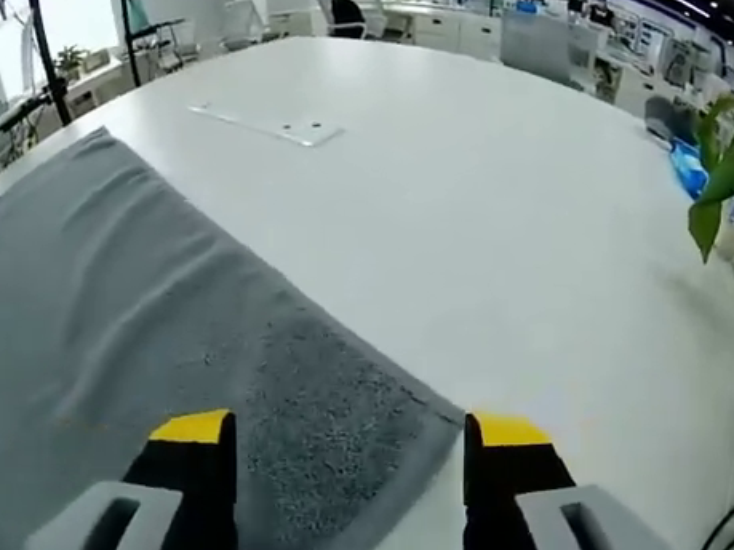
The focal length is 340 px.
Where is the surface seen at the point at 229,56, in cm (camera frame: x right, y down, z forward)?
(-38.6, -63.2, 76.5)

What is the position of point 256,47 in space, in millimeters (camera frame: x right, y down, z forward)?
(-334, -717, 842)

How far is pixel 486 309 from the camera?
0.182 metres

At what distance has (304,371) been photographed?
15.7 cm

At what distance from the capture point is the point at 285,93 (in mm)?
444

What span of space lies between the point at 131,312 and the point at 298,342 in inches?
4.46

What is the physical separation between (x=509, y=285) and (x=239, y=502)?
7.28 inches

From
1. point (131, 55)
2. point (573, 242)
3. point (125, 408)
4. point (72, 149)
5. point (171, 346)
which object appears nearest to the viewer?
point (125, 408)

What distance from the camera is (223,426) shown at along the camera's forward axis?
9.0 centimetres

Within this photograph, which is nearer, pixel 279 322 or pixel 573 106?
pixel 279 322

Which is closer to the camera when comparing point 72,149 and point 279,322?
point 279,322

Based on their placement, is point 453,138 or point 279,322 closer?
point 279,322

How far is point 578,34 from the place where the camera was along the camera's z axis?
54.62 inches

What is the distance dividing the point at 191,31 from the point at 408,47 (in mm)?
4056

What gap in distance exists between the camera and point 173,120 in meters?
0.406

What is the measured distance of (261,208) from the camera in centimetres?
24.3

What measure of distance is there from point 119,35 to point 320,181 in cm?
491.7

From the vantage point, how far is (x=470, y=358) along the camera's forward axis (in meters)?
0.161

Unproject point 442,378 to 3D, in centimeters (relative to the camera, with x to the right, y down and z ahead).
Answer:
(3.7, 5.0, 15.5)

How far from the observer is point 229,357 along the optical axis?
0.523ft

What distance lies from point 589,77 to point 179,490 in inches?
96.40

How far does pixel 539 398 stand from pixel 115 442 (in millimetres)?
214

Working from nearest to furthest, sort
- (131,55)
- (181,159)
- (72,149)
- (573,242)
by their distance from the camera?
(573,242) → (181,159) → (72,149) → (131,55)
